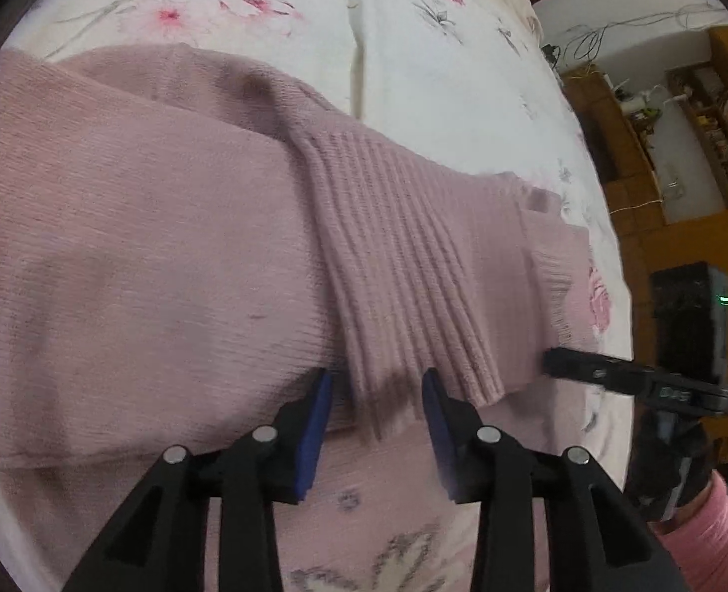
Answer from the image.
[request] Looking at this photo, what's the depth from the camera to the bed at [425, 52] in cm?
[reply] Approximately 21.7 centimetres
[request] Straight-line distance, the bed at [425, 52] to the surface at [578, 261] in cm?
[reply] Approximately 26.2 centimetres
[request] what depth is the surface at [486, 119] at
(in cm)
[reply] Approximately 24.3 centimetres
